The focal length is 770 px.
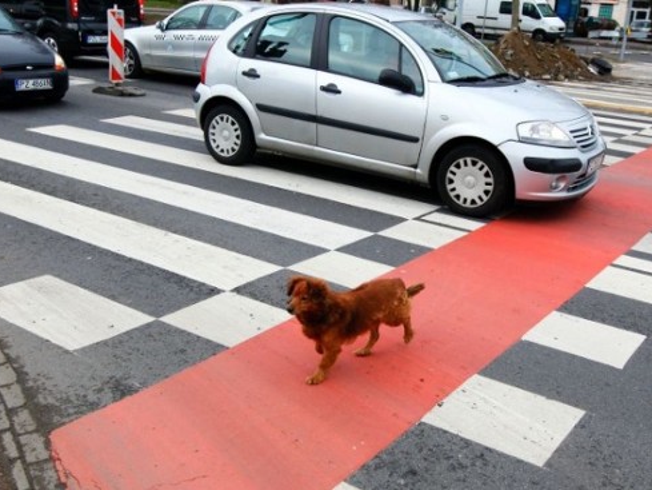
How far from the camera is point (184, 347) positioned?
4.47 metres

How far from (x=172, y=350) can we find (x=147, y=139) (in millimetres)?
6126

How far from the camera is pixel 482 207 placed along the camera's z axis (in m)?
7.08

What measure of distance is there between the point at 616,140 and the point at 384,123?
589cm

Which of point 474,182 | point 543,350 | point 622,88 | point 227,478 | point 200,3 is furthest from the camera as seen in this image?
point 622,88

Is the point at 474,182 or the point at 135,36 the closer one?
the point at 474,182

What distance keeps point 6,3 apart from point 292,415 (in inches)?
671

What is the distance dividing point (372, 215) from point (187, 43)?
29.5ft

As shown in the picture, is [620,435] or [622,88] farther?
[622,88]

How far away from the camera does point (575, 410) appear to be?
154 inches

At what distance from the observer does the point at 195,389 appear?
13.2 feet

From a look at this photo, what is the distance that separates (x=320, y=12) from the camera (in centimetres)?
783

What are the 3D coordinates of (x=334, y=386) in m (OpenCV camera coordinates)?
(0.04, 0.75, 4.09)

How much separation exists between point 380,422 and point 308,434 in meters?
0.37

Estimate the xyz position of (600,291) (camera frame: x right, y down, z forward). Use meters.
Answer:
(1.97, 0.34, 5.50)

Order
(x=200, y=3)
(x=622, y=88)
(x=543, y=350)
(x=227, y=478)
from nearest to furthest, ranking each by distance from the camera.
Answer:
1. (x=227, y=478)
2. (x=543, y=350)
3. (x=200, y=3)
4. (x=622, y=88)

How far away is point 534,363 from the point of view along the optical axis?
14.4 feet

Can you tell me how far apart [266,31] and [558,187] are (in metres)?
3.50

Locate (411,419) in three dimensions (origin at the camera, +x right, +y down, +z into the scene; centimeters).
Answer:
(42, 86, 379)

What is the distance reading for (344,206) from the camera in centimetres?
737

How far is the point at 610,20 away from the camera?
49172 mm

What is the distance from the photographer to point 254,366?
14.0ft

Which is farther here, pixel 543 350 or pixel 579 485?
pixel 543 350
